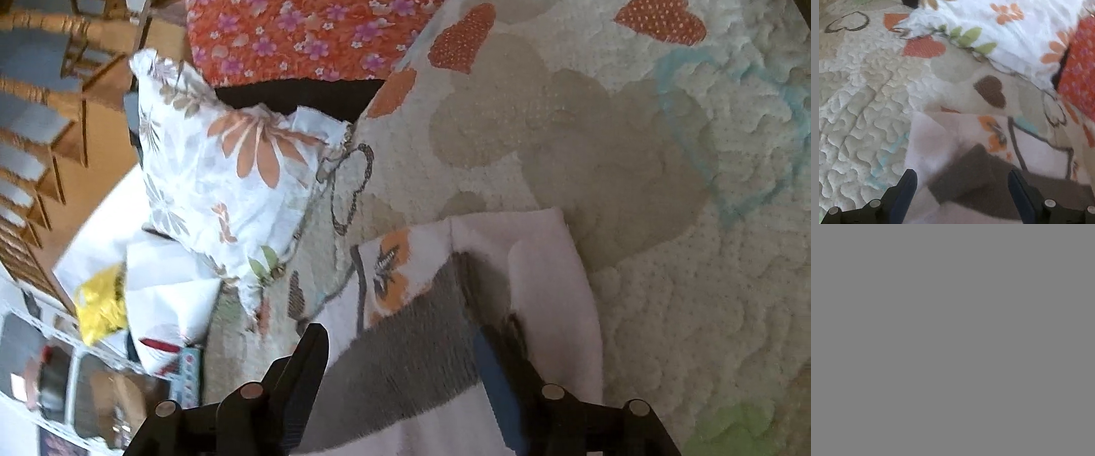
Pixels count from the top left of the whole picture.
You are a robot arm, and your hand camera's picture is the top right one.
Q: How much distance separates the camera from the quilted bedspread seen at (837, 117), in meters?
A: The depth is 0.152 m.
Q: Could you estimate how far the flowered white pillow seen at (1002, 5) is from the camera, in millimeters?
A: Its depth is about 281 mm.
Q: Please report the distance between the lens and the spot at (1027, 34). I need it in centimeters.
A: I'd say 29.6 cm.
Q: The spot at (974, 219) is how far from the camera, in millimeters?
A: I'd estimate 132 mm.
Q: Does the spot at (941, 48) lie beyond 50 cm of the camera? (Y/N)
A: N
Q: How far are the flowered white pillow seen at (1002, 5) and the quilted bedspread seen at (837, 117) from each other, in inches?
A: approx 14.5 in
